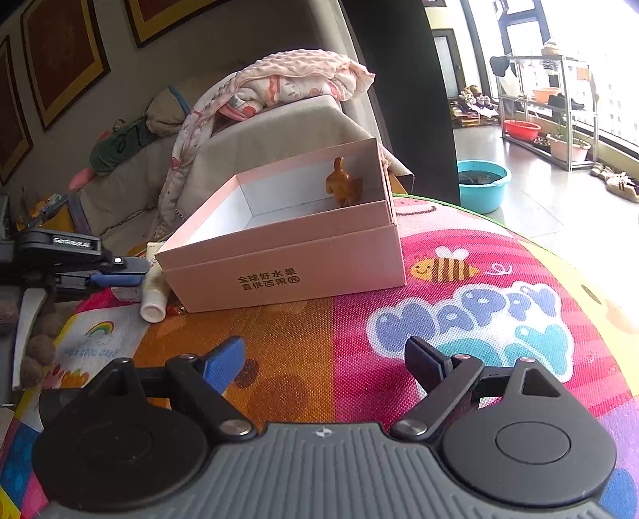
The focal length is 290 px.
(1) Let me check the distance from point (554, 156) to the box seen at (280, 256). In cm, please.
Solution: 217.3 centimeters
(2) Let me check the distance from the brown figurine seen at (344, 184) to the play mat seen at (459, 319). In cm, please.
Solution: 20.5 centimeters
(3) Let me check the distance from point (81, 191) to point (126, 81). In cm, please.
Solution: 60.4 centimeters
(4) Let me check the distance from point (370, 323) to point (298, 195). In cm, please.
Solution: 23.8 centimeters
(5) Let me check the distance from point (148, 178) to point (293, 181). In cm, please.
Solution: 104.6 centimeters
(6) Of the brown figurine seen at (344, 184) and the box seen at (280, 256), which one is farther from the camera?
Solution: the brown figurine
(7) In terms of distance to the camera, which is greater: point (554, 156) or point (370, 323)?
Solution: point (554, 156)
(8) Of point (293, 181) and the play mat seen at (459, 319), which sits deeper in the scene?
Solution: point (293, 181)
